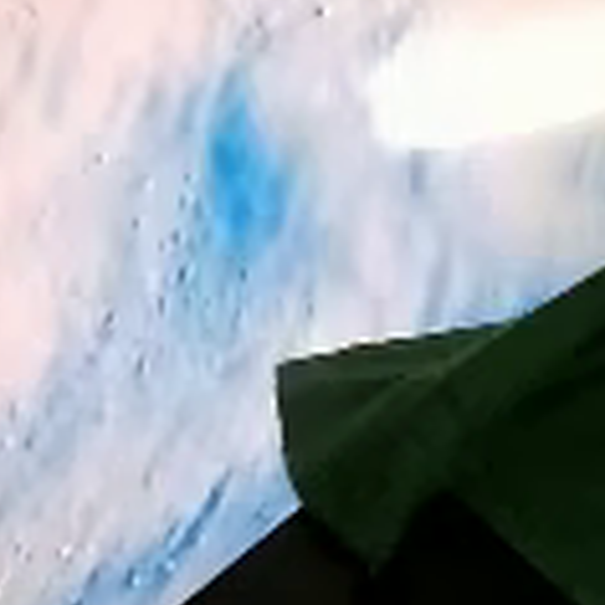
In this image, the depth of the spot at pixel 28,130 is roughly 13.7 inches.
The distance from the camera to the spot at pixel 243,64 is 13.7 inches.
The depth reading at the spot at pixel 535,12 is 13.7 inches.
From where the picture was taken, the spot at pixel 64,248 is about 13.7 inches away.
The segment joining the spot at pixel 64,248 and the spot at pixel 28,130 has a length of 1.3 inches.
